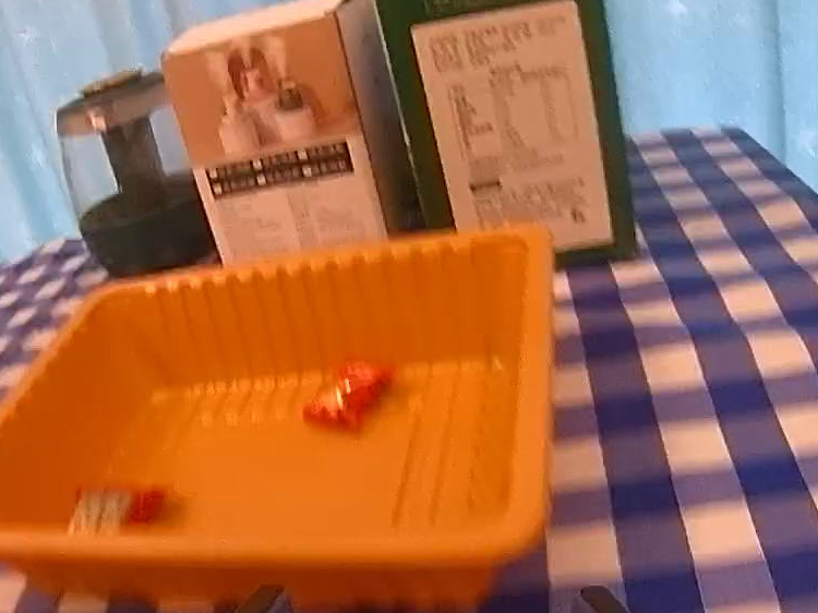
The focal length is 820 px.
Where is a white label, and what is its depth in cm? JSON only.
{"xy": [508, 79], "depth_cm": 44.2}
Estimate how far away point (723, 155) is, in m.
0.64
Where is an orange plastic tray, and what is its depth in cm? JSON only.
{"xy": [181, 384], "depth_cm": 47.2}
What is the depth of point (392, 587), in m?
0.29
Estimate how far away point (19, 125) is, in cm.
99.1
